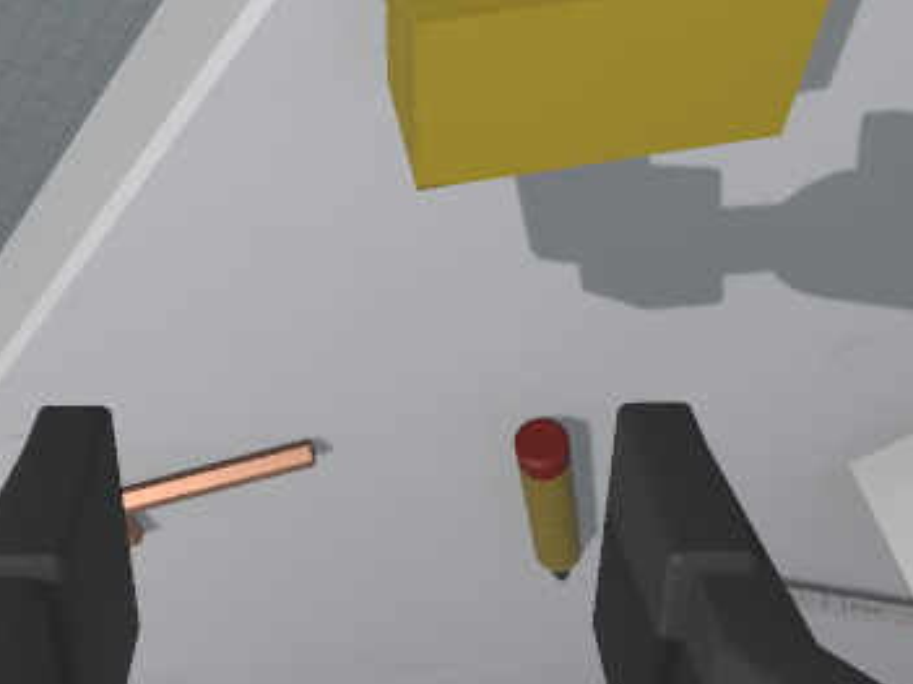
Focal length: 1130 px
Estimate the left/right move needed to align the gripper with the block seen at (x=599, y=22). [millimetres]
28 mm to the right.
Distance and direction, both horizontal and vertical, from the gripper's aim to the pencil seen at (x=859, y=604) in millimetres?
166 mm to the right and 216 mm down.
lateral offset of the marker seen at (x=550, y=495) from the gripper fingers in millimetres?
43 mm to the right.
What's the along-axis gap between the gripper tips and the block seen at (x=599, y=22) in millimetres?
About 54 mm.
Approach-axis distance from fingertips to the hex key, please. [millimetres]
About 111 mm.
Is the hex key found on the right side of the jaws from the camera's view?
Nope.
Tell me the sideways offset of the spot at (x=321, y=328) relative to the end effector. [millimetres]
8 mm to the left.
